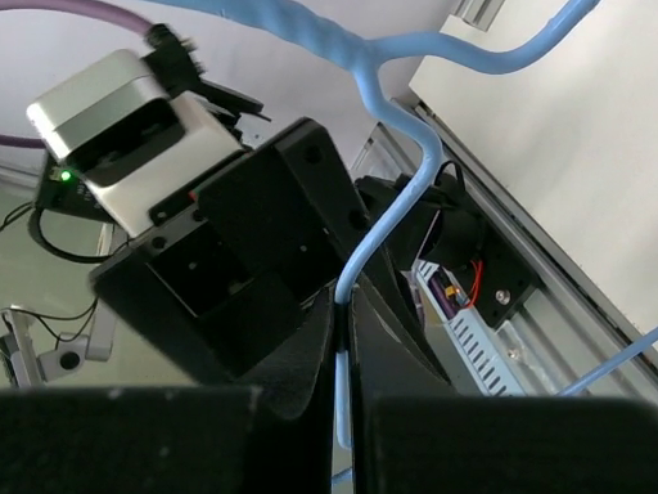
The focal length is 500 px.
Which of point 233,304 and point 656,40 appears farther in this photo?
point 656,40

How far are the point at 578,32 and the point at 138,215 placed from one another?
1.544ft

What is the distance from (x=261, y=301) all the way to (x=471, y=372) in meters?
0.360

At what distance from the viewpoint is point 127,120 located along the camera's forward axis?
0.602 ft

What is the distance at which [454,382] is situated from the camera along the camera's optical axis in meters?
0.515

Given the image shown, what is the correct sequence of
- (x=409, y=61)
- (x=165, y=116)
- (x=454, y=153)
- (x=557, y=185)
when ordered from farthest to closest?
(x=409, y=61) → (x=454, y=153) → (x=557, y=185) → (x=165, y=116)

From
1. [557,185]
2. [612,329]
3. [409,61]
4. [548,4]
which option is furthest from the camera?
[409,61]

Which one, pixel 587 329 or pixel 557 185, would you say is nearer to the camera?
pixel 587 329

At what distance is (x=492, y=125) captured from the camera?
560 mm

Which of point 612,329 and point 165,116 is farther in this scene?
point 612,329

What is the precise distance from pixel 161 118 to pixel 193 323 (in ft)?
0.261

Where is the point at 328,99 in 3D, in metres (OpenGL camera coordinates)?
(-0.001, 0.215, -0.728)

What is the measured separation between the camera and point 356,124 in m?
0.766

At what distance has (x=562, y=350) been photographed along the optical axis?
415 mm

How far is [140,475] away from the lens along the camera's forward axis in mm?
32

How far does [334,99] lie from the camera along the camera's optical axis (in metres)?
0.732

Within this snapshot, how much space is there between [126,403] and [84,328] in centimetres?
74.7

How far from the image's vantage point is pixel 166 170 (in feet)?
0.641

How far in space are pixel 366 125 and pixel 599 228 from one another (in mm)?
434

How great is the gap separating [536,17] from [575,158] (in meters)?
0.193

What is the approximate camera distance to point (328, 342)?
0.104 metres

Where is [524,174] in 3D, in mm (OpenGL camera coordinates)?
(198, 74, -499)

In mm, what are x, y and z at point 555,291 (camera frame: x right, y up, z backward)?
(199, -39, -433)
